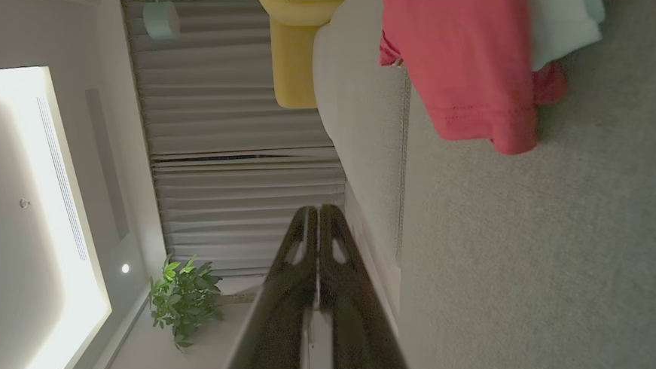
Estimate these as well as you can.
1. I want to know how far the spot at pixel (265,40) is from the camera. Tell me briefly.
The spot at pixel (265,40) lies at roughly 3459 millimeters from the camera.
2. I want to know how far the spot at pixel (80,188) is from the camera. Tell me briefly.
The spot at pixel (80,188) lies at roughly 3035 millimeters from the camera.
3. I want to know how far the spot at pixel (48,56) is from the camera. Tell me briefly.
The spot at pixel (48,56) lies at roughly 2663 millimeters from the camera.
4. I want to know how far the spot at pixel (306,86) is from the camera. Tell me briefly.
The spot at pixel (306,86) lies at roughly 2785 millimeters from the camera.
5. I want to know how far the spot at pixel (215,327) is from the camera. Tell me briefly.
The spot at pixel (215,327) lies at roughly 3492 millimeters from the camera.
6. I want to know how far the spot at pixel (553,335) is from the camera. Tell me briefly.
The spot at pixel (553,335) lies at roughly 168 millimeters from the camera.
